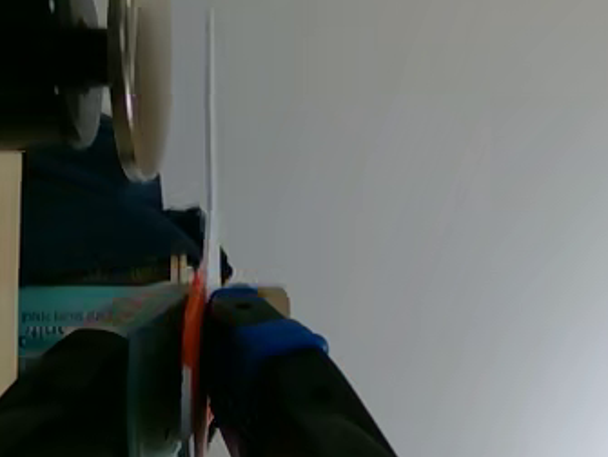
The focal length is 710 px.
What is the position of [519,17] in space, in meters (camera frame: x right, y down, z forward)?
(0.285, -0.278, 0.979)

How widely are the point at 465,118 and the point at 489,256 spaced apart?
239mm

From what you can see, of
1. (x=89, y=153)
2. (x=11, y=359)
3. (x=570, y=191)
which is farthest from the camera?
(x=570, y=191)

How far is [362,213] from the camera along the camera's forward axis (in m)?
1.105

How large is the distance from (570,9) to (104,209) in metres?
0.712

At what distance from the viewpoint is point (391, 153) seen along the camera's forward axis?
106.1 cm

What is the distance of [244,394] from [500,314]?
3.831ft

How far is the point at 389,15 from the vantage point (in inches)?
38.14

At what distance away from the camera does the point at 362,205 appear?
1100 mm

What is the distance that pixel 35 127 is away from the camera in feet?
0.432

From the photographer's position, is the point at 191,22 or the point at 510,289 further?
the point at 510,289

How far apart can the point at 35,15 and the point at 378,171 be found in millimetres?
962

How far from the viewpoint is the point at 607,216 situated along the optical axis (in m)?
1.126

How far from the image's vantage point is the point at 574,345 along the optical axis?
1248 millimetres

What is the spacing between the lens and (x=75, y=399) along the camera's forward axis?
0.082 m

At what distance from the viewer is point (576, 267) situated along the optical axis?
1169 millimetres

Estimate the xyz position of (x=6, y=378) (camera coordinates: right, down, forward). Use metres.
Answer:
(-0.202, 0.102, 0.466)

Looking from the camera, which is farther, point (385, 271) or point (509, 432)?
point (509, 432)

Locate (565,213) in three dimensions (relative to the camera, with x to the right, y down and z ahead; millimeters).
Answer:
(402, -22, 1121)

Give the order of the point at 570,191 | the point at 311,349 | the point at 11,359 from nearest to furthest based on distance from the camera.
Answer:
the point at 311,349
the point at 11,359
the point at 570,191

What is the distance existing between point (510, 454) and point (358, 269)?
0.549 meters

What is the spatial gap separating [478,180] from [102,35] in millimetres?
1007

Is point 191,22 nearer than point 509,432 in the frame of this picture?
Yes
